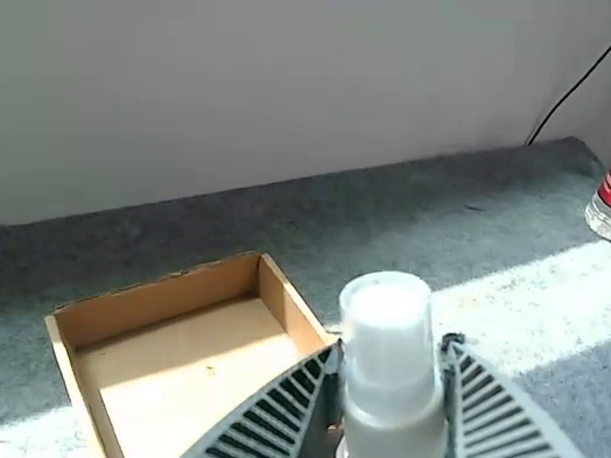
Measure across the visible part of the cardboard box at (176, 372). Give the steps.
Physical size ≈ 15.1 cm
Opposite edges: (78, 409), (318, 321)
Apparent size = √((318 − 78)² + (409 − 321)²) = 256 px
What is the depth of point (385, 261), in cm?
48.7
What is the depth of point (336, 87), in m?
0.496
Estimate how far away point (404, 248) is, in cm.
50.4
